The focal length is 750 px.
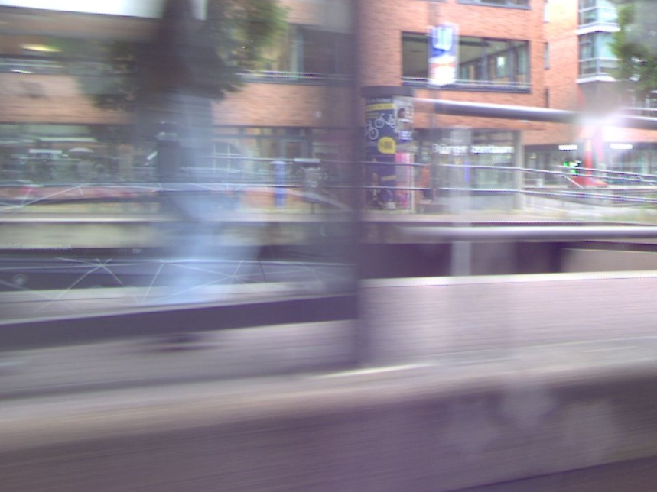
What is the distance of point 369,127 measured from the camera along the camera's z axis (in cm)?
246

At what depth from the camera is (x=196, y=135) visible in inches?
118

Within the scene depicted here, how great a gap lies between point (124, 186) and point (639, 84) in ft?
77.0

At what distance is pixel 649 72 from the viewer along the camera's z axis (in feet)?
75.0

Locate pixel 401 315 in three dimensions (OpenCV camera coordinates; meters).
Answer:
(0.41, 0.37, 4.17)

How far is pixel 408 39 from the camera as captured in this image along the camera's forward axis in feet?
104

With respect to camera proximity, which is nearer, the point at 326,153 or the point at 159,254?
the point at 326,153

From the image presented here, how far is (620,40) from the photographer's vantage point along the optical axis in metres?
23.3

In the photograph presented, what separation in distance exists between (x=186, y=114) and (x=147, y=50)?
36 centimetres

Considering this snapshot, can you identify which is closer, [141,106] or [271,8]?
[271,8]

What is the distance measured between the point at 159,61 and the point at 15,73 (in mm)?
632

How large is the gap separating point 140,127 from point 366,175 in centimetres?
97

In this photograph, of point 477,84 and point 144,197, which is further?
point 477,84

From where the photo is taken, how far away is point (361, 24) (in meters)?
2.44

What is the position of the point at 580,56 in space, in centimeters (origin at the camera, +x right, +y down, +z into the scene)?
(1711, -1238, 4861)

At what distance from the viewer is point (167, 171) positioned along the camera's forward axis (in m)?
2.97

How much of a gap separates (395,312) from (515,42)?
29.7 meters

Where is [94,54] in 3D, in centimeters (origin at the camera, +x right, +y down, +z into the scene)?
(-67, -54, 232)

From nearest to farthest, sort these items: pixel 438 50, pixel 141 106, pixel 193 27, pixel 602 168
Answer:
pixel 193 27 → pixel 141 106 → pixel 438 50 → pixel 602 168

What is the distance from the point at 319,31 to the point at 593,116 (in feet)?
143

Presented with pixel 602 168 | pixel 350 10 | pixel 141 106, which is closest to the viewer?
pixel 350 10

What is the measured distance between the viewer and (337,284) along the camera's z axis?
8.18 feet

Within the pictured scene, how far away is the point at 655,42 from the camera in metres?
21.9
